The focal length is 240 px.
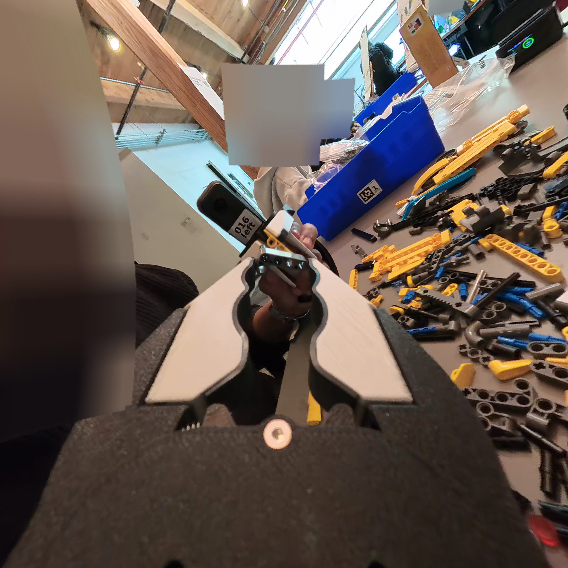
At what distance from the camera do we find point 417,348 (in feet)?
0.255

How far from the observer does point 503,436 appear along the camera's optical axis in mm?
117

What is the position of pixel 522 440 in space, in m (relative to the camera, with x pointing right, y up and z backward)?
(0.112, -0.073, -0.112)

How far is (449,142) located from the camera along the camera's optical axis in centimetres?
43.3

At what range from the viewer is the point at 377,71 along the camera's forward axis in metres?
1.907

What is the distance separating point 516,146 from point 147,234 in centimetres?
503.3

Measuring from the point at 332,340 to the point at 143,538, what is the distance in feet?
0.202

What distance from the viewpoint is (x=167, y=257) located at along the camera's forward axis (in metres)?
4.557

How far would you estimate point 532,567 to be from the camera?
0.039m

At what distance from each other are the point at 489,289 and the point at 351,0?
7.131 m

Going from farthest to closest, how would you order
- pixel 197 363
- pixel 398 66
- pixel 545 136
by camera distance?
pixel 398 66
pixel 545 136
pixel 197 363

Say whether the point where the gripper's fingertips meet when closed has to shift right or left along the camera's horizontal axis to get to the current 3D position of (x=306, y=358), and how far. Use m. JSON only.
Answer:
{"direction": "right", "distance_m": 0.028}

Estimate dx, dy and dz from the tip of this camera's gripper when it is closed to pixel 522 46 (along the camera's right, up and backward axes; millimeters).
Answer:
(419, 401, -265)

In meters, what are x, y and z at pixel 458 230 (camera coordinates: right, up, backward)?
(0.185, 0.057, -0.252)

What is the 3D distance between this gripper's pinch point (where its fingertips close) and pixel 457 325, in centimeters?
13.8

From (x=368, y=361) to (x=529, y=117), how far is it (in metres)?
0.437

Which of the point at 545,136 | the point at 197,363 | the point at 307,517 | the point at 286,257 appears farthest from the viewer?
the point at 545,136

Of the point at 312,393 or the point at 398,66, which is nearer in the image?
the point at 312,393

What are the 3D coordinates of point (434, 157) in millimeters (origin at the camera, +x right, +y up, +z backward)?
(271, 228, -430)

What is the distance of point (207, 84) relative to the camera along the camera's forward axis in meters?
1.792

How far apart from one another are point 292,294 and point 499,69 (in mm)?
537

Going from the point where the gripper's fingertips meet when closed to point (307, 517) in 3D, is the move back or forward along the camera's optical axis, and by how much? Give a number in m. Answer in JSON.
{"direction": "back", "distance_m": 0.112}

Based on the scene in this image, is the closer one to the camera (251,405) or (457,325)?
(457,325)

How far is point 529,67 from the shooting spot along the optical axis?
1.339 ft

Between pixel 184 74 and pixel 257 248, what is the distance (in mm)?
2094

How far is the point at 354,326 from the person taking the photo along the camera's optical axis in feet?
0.284

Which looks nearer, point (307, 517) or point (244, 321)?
point (307, 517)
